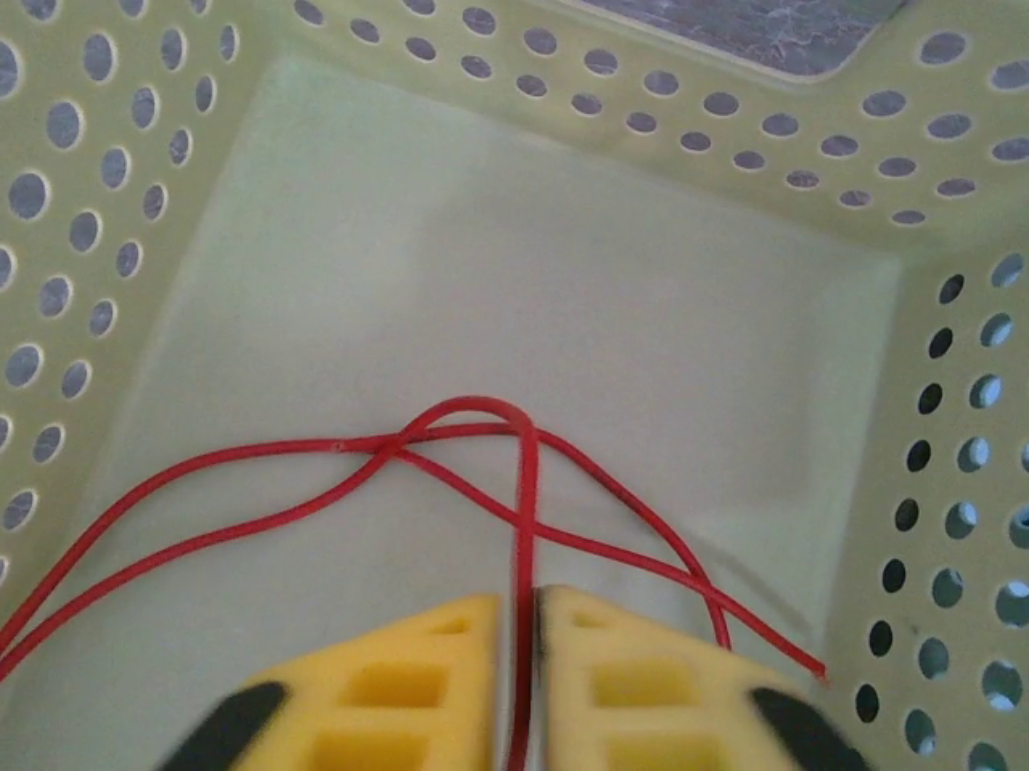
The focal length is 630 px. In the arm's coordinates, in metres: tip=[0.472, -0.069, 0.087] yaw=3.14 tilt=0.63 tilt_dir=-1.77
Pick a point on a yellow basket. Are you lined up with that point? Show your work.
Yellow basket: at (298, 217)
Spot straight below the gripper: (479, 568)
Gap right in the picture ~ -0.048 m
Gap up in the picture ~ 0.092 m
Picture right, in the arm's axes = (cos(yaw), sin(yaw)) = (cos(3.14), sin(3.14)) = (-1.000, 0.002)
Picture up, in the arm's axes = (-sin(yaw), cos(yaw)) = (-0.002, -1.000)
Move = gap right * picture right + gap up * picture up = -0.048 * (-1.000, 0.002) + 0.092 * (-0.002, -1.000) = (0.048, -0.092) m
Target = tip + move = (0.472, -0.069) + (0.048, -0.092) = (0.520, -0.161) m
Length of the move = sqrt(0.048**2 + (-0.092)**2) = 0.104 m
Lined up (within 0.02 m)? 0.104 >= 0.02, so no
